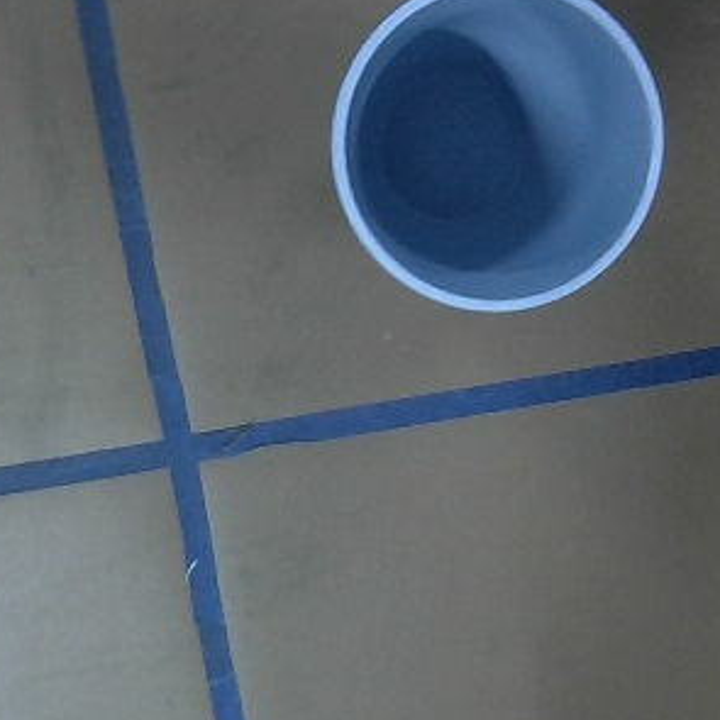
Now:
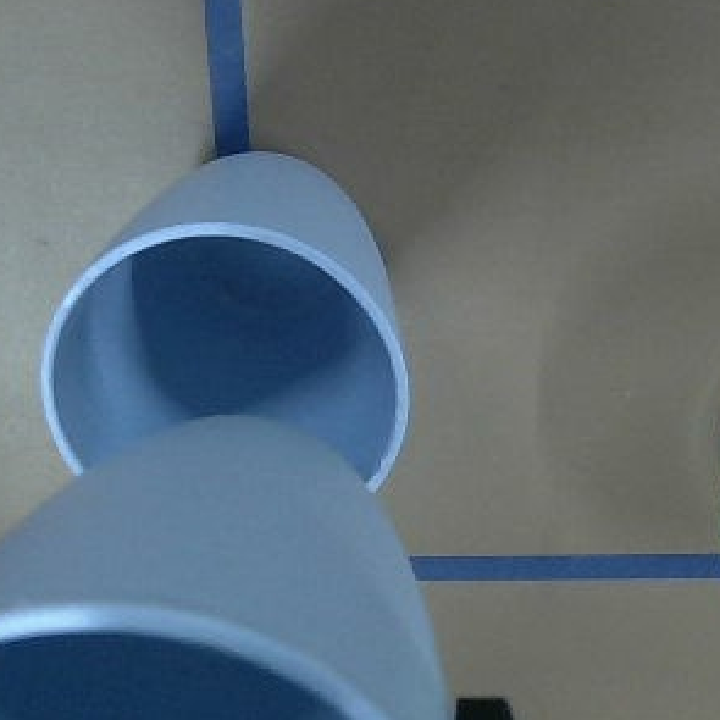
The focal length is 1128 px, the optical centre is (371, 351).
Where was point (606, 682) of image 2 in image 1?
out of view
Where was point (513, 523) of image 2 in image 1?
out of view
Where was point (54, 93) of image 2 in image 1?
out of view
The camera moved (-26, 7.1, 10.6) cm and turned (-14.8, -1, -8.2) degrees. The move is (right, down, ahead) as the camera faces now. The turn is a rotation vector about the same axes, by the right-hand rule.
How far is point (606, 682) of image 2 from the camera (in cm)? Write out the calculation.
Same point in image 1: out of view, so can't triangulate
Estimated depth ≈ 39.7 cm
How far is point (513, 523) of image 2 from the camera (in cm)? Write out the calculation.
Same point in image 1: out of view, so can't triangulate
Estimated depth ≈ 37.1 cm
